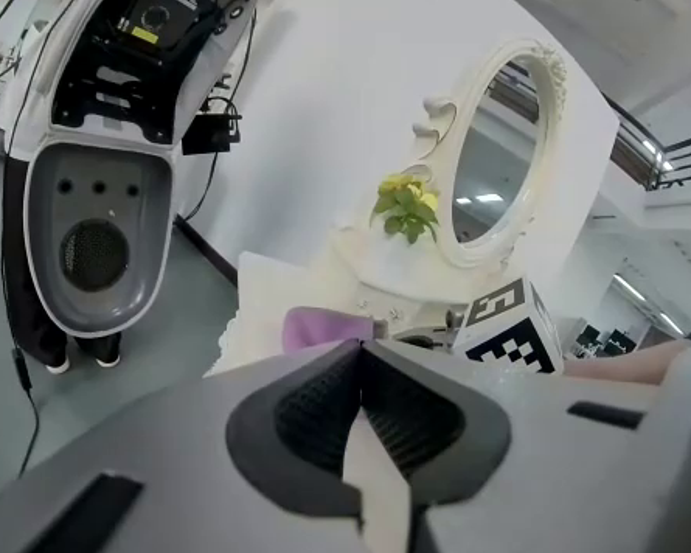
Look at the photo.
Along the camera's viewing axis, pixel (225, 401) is 6 centimeters out.
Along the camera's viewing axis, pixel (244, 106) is 121 centimeters out.
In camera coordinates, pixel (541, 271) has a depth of 88 centimeters.
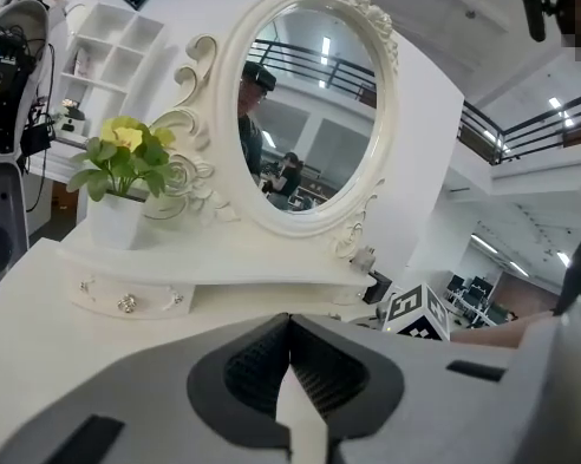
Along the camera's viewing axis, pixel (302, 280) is 36 centimeters out.
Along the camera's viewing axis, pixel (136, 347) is 15 centimeters out.
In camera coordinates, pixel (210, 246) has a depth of 31 centimeters.
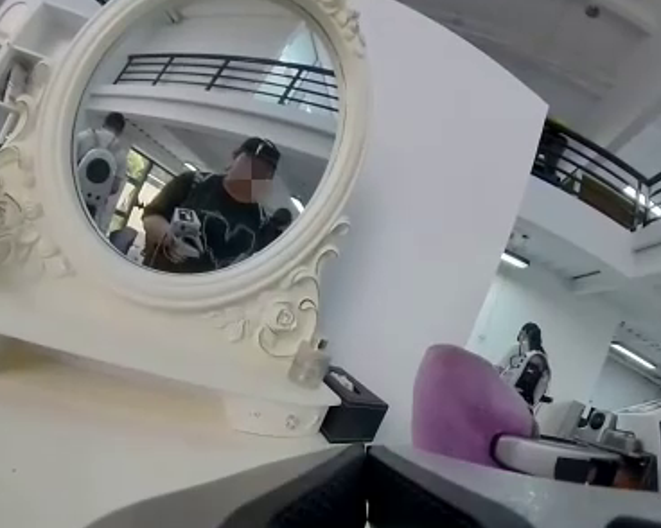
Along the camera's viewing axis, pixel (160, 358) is 35 centimeters out.
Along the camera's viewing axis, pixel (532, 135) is 80 centimeters out.
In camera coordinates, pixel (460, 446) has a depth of 17 centimeters.
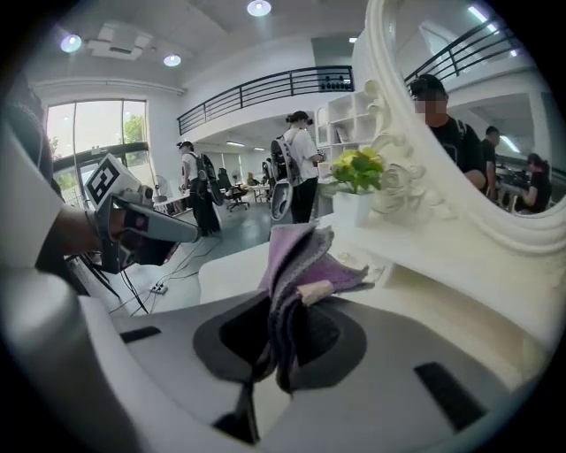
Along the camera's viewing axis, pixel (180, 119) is 338 centimeters out.
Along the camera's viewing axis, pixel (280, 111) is 271 centimeters out.
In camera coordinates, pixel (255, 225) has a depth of 248 centimeters.
